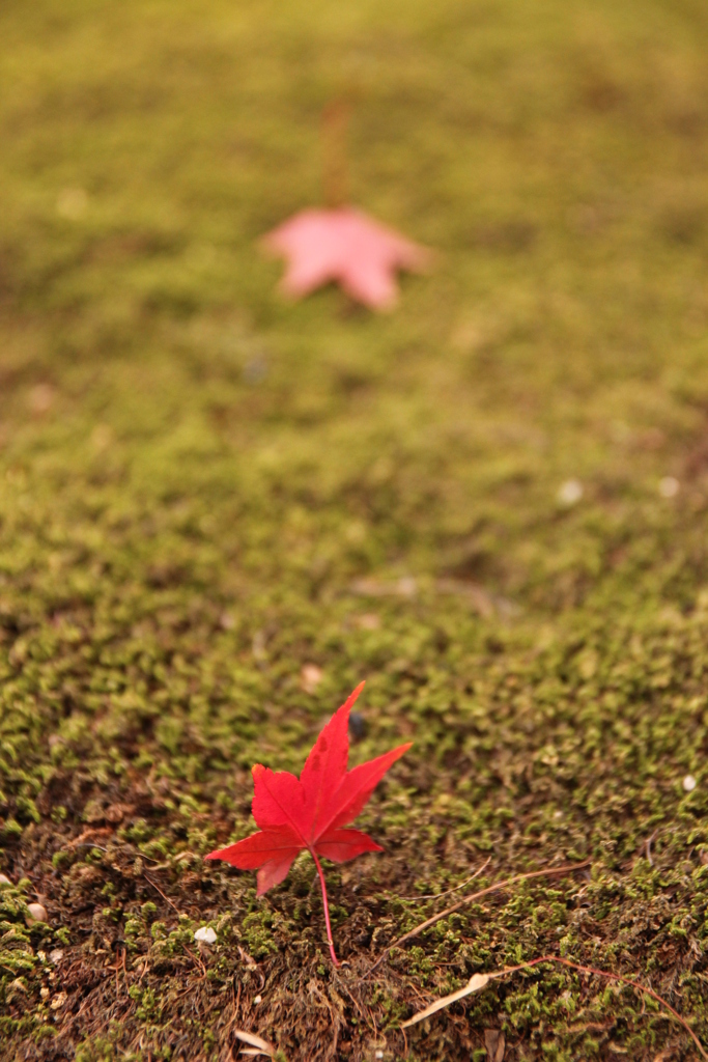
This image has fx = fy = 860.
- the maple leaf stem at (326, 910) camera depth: 18 centimetres
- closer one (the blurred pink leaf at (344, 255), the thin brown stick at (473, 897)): The thin brown stick
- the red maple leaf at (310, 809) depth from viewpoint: 18 centimetres
